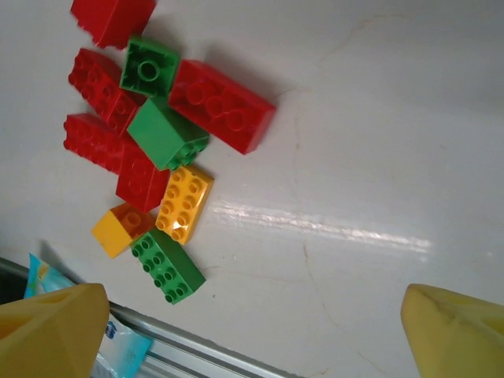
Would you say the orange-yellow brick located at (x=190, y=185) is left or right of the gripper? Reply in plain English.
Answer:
The orange-yellow brick located at (x=190, y=185) is positioned to the gripper's left.
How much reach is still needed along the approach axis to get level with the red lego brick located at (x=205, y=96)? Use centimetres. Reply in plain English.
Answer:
Depth-wise, along the approach, the red lego brick located at (x=205, y=96) lies in front of the fingers by 12.7 centimeters.
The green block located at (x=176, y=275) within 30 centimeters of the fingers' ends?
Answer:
Yes
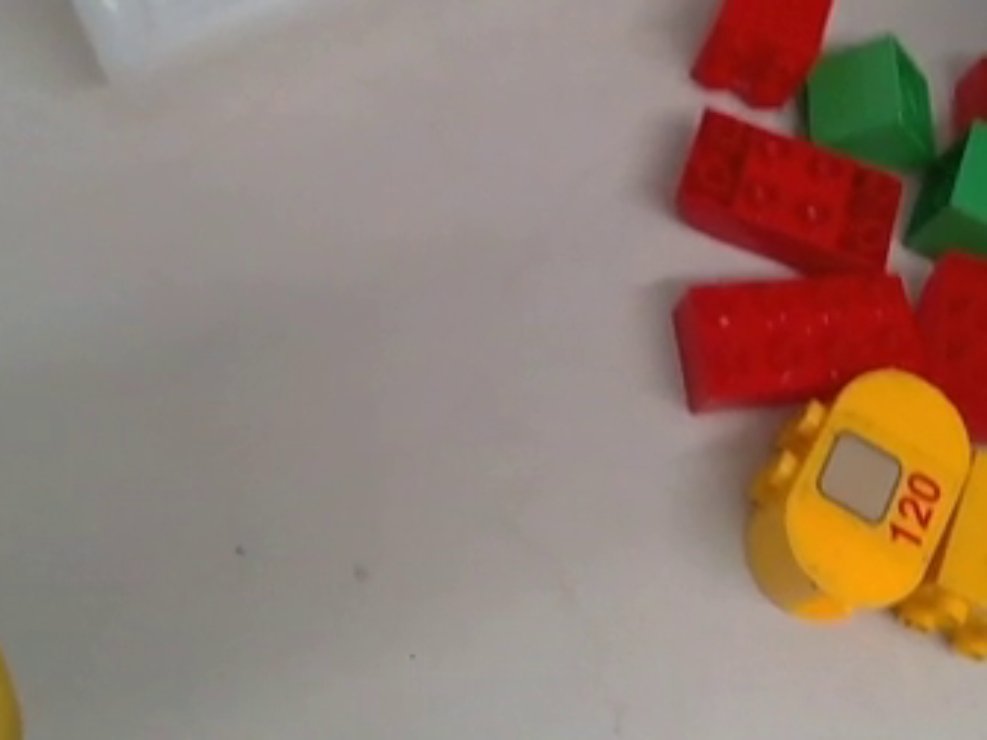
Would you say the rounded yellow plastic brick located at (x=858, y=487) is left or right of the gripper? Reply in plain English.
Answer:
The rounded yellow plastic brick located at (x=858, y=487) is positioned to the gripper's right.
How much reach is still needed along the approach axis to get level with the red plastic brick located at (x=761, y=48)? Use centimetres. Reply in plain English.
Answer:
Depth-wise, along the approach, the red plastic brick located at (x=761, y=48) lies in front of the fingers by 26.7 centimeters.
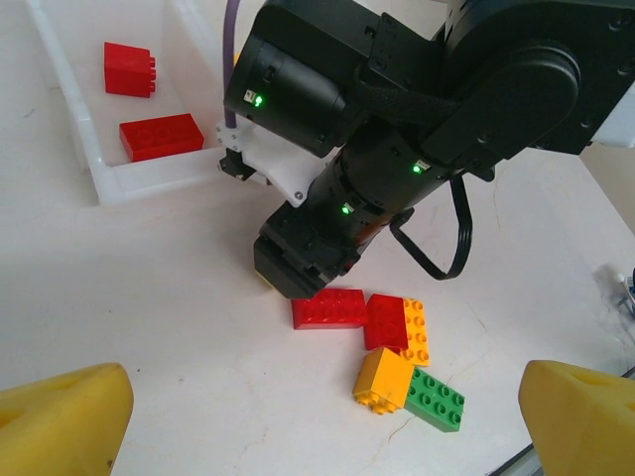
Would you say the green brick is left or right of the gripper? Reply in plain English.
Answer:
The green brick is positioned to the gripper's right.
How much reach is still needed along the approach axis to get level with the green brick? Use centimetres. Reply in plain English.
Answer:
Depth-wise, along the approach, the green brick lies in front of the fingers by 16.9 centimeters.
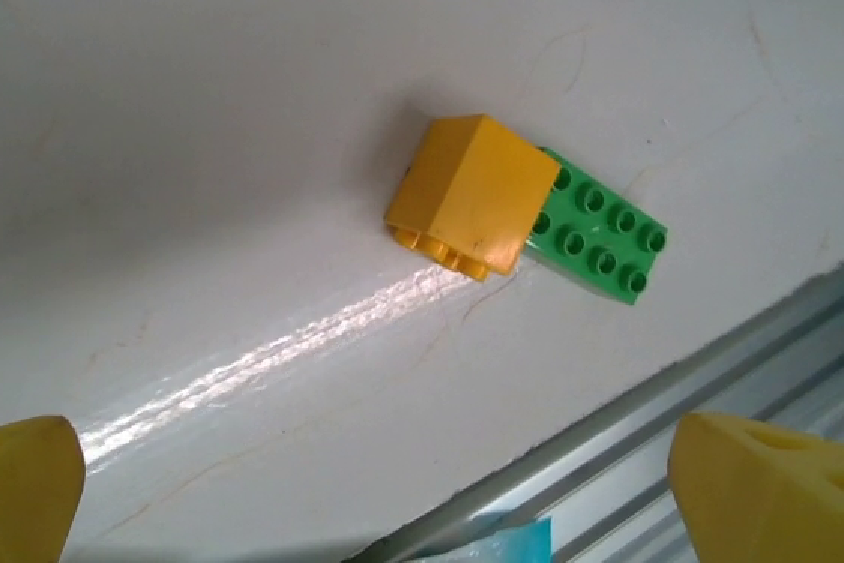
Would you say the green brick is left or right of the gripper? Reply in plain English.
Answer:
The green brick is positioned to the gripper's right.
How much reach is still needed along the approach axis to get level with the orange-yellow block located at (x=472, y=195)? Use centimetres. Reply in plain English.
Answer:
Depth-wise, along the approach, the orange-yellow block located at (x=472, y=195) lies in front of the fingers by 8.7 centimeters.
